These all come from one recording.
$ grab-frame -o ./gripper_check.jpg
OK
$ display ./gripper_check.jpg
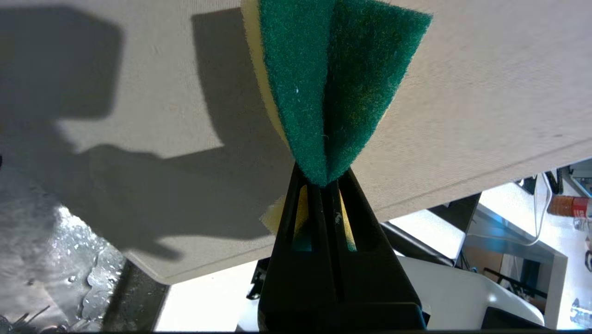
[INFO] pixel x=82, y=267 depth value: 48.1 centimeters
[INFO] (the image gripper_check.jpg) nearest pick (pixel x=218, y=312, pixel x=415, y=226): pixel x=218, y=312
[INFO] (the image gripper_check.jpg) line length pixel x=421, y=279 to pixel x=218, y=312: 24.3 centimeters
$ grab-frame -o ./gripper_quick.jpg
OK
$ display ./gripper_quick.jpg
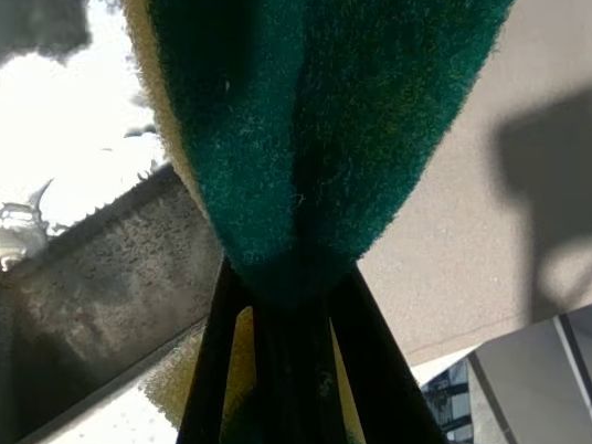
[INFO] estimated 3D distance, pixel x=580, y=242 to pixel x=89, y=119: 32.8 centimeters
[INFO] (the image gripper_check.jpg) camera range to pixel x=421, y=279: 31.3 centimeters
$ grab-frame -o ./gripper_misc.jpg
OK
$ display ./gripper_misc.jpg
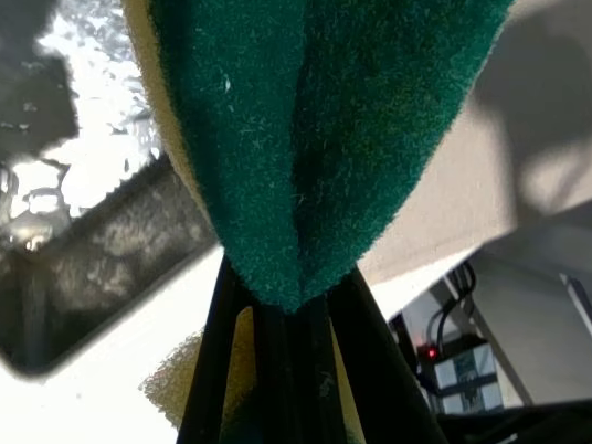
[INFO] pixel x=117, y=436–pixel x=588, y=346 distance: 85.6 centimeters
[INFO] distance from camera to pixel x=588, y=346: 105.6 centimeters
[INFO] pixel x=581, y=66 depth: 44.0 centimeters
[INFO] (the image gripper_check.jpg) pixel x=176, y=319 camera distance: 34.8 centimeters
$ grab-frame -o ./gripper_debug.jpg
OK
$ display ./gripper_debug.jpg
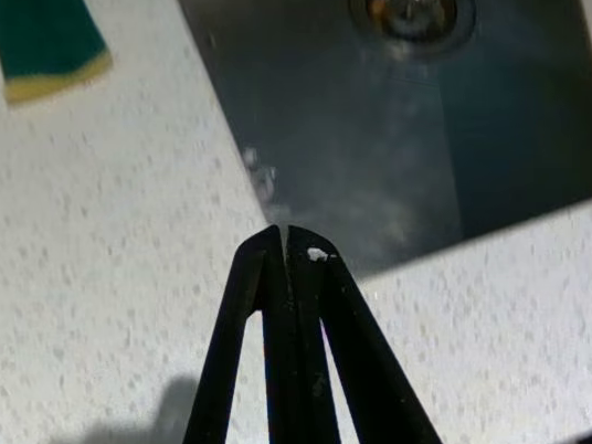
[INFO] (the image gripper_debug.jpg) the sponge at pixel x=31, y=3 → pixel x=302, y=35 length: 34.8 centimeters
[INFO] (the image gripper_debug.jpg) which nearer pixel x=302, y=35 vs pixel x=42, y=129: pixel x=42, y=129
